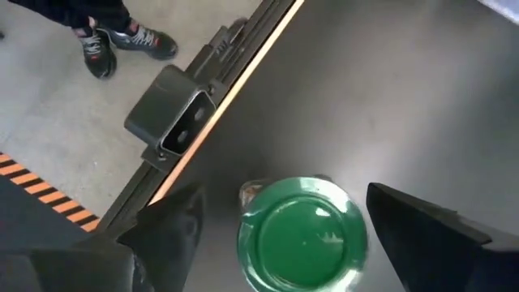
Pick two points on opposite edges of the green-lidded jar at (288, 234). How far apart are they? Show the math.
Actual span ≈ 4.2 cm
Edges: (238, 234), (366, 234)
Span in the image = 366 − 238 = 128 px
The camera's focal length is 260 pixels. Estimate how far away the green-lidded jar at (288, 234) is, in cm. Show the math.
Depth = focal length × actual span ÷ span in the image = 260 × 4.2 ÷ 128 = 8.5 cm
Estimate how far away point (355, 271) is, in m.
0.08
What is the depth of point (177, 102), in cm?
14.0
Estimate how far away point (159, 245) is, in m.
0.07
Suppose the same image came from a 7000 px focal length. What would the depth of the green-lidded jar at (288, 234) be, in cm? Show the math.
Depth = focal length × actual span ÷ span in the image = 7000 × 4.2 ÷ 128 = 229.7 cm
